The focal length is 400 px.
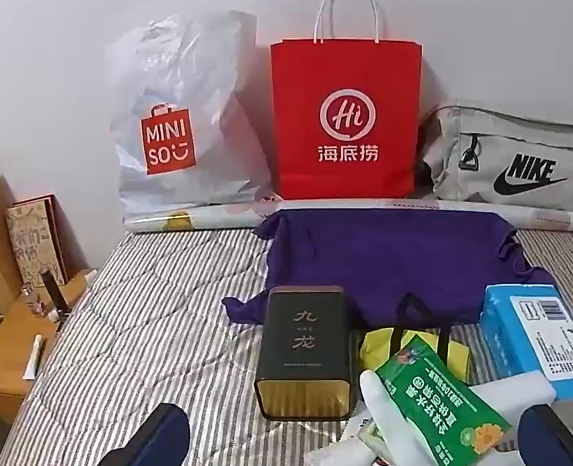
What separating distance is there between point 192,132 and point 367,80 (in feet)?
0.885

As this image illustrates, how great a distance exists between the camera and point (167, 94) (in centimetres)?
55.2

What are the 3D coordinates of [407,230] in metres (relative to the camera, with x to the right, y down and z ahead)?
(0.178, -0.006, 0.563)

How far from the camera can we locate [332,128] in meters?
0.608

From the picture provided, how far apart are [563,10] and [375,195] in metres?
0.548

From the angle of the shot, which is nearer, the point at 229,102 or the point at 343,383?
the point at 343,383

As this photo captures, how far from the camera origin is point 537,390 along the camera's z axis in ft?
0.755

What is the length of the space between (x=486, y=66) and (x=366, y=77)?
0.890ft

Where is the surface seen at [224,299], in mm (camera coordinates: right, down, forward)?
(-71, 73, 443)

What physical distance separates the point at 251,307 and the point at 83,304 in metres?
0.271

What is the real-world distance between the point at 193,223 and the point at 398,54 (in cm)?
40.8

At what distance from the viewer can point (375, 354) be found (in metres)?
0.354

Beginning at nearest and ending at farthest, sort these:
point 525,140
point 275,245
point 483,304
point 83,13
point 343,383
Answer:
point 343,383 < point 483,304 < point 275,245 < point 525,140 < point 83,13

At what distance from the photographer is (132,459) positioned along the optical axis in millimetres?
74

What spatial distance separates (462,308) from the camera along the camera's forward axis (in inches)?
15.36

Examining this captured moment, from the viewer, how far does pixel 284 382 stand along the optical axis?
11.75 inches

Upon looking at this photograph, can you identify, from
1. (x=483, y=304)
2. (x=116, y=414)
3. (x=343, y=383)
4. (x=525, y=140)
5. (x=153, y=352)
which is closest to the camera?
(x=343, y=383)

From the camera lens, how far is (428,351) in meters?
0.287

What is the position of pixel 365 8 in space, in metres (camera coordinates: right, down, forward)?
(0.117, -0.402, 0.605)

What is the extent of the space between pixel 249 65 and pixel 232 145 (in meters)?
0.133

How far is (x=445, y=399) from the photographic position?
24.5 cm

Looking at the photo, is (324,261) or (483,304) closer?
(483,304)

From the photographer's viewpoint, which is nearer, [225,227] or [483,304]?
[483,304]
